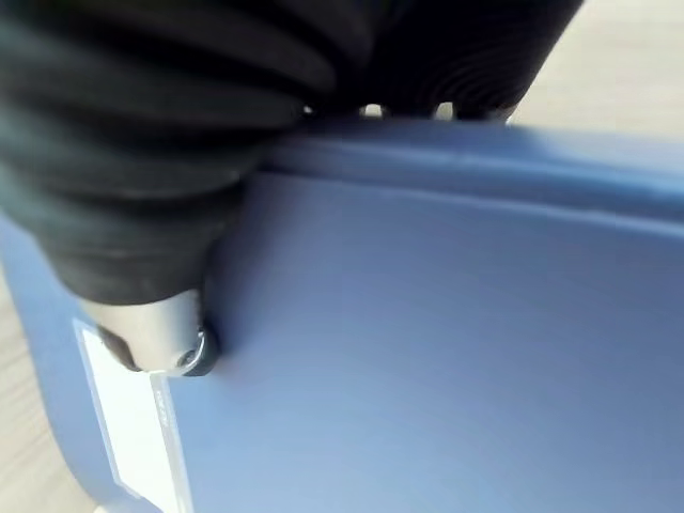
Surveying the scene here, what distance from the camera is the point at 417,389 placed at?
0.259ft

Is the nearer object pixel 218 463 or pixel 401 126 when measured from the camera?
pixel 401 126

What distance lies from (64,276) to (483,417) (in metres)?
0.108

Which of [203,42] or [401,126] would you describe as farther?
[401,126]

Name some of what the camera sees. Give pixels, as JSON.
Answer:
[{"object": "white label", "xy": [133, 426]}, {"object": "blue folder", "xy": [449, 343]}]

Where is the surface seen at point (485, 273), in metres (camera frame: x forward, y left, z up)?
(0.063, -0.030, 0.000)

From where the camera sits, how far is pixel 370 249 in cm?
6.8

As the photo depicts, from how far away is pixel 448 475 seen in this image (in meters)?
0.088

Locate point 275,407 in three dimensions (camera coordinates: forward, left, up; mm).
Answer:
(101, 15, -40)

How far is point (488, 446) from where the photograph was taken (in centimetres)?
7.9

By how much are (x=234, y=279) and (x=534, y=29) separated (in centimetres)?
8.7

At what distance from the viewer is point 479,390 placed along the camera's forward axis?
7.3 centimetres

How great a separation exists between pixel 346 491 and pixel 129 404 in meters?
0.093

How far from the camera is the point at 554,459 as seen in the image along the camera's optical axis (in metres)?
0.073

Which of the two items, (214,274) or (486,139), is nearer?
(486,139)

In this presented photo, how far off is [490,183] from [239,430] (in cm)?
10.5

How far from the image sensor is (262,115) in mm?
58

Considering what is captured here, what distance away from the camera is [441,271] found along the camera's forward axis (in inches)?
2.60
